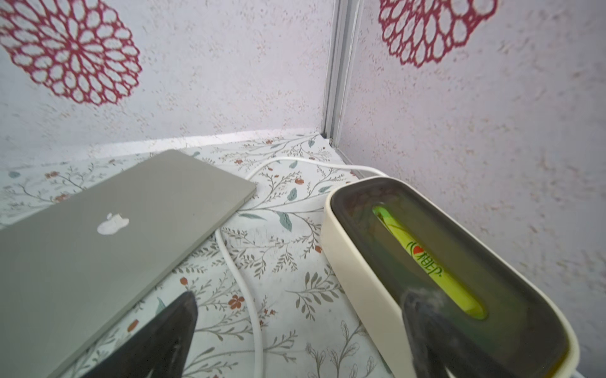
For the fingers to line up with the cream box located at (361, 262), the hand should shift 5 cm to the right.
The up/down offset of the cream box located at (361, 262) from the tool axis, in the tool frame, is 5 cm down.
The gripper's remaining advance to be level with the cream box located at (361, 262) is 7 cm.
